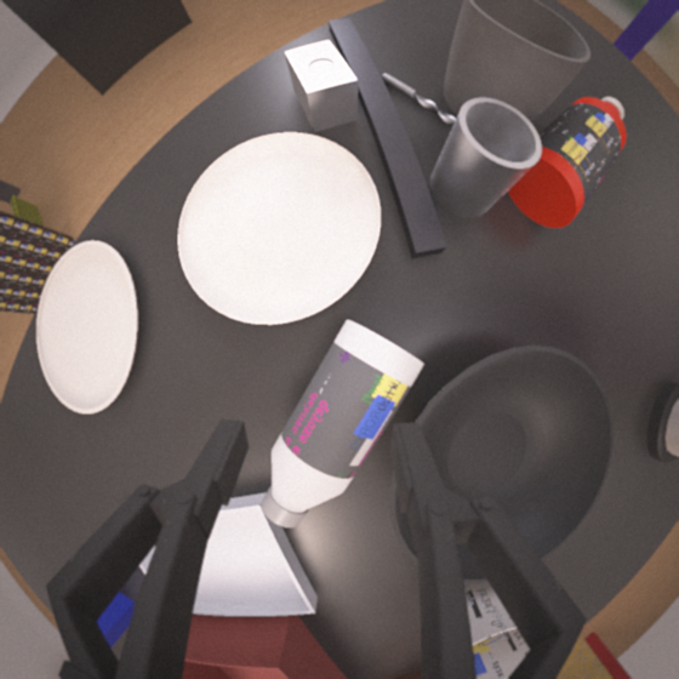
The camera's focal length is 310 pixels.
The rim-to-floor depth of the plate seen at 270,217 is 11 mm.
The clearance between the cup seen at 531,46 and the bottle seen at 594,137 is 11 mm.
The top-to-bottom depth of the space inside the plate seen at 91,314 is 8 mm.
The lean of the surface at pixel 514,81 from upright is 2°.
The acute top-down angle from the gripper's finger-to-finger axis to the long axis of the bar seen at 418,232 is 77°.
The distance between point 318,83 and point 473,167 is 123 mm.
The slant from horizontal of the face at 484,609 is 84°.
